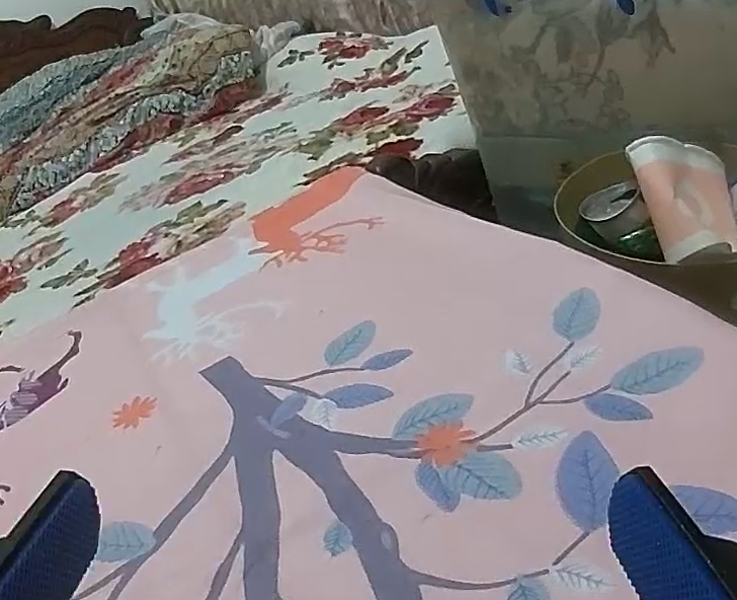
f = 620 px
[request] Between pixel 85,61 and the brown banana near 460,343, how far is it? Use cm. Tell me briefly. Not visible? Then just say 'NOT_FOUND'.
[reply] NOT_FOUND
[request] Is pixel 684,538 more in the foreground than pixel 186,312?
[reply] yes
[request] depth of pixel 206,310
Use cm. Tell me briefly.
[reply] Pixel 206,310 has a depth from the camera of 47.8 centimetres.
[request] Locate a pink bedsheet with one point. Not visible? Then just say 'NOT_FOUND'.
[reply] 353,468
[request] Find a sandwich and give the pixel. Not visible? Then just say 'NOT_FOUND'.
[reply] NOT_FOUND
